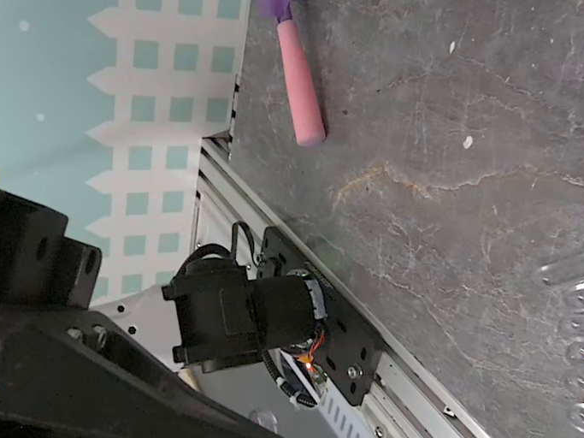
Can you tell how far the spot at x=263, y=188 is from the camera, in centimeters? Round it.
approx. 63 cm
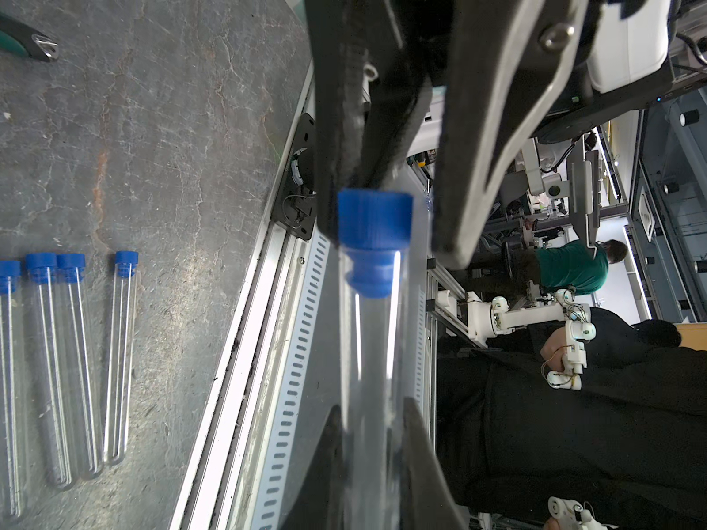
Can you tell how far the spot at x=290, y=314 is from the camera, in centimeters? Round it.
approx. 42 cm
